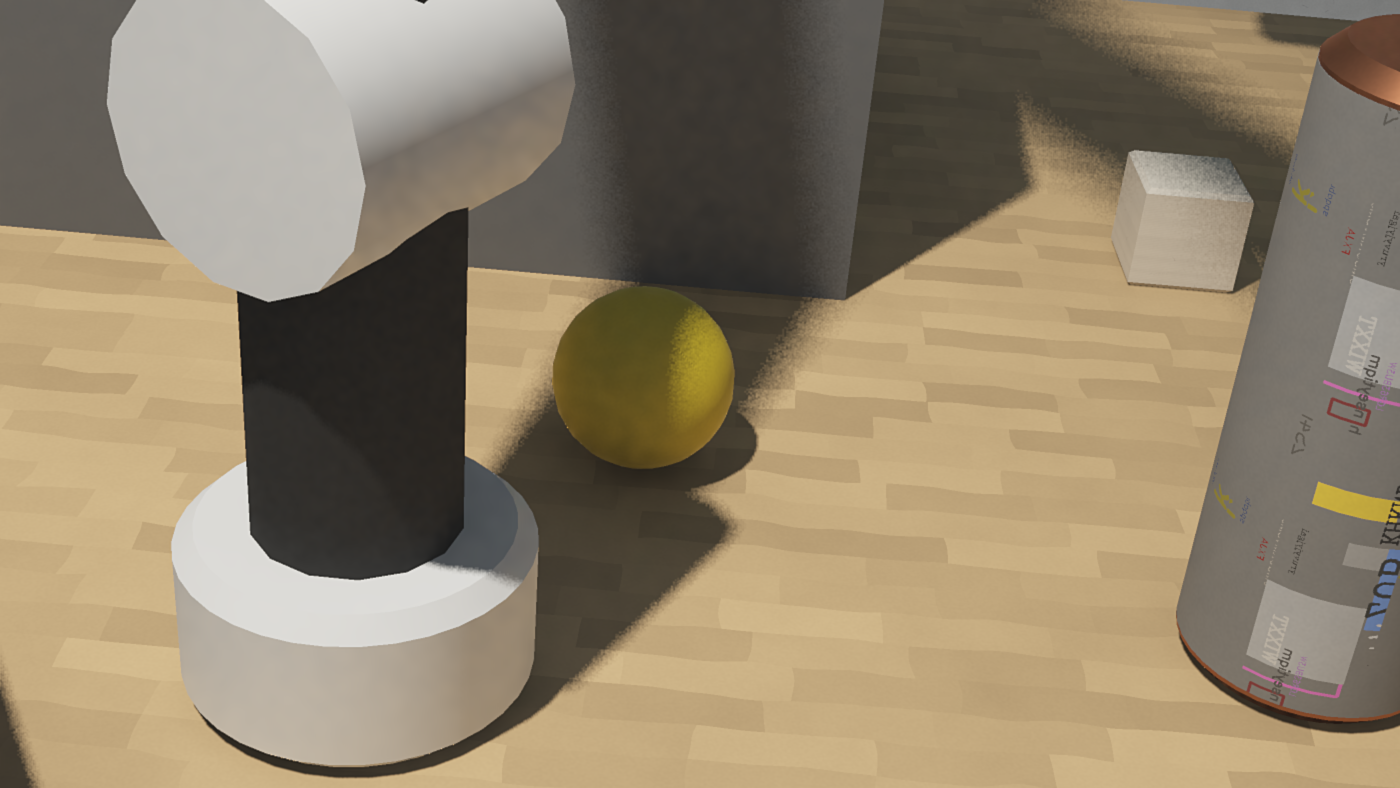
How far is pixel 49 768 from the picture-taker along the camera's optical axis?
33.1 cm

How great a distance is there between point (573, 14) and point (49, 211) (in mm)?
163

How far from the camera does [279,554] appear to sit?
330 millimetres

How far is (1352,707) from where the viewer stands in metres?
0.36

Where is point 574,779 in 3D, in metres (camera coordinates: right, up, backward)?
(-0.023, -0.072, -0.339)

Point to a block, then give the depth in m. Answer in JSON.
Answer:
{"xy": [1181, 221], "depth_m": 0.532}

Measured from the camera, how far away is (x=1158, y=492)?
443 millimetres

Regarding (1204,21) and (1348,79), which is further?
(1204,21)

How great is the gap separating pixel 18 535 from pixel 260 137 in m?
0.15

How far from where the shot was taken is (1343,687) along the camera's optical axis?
36.1 cm

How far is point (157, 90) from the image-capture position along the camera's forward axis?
11.24 inches

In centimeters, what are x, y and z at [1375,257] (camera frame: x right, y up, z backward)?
(11.9, 2.4, -32.1)

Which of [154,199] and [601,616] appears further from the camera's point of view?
[601,616]

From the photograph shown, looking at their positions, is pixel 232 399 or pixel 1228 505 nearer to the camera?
pixel 1228 505

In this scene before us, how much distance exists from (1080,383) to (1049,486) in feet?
0.18

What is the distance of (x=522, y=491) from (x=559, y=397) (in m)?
0.02

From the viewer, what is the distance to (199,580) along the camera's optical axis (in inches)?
12.92

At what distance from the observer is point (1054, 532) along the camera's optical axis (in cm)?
42.4
